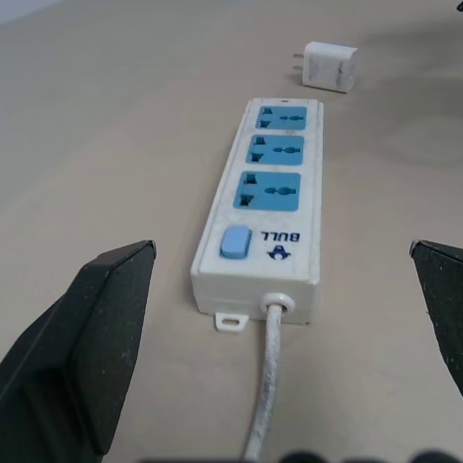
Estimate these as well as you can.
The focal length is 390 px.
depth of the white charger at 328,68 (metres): 0.33
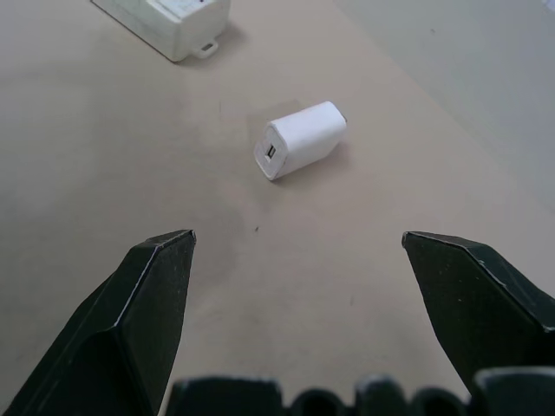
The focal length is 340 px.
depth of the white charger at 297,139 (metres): 0.19
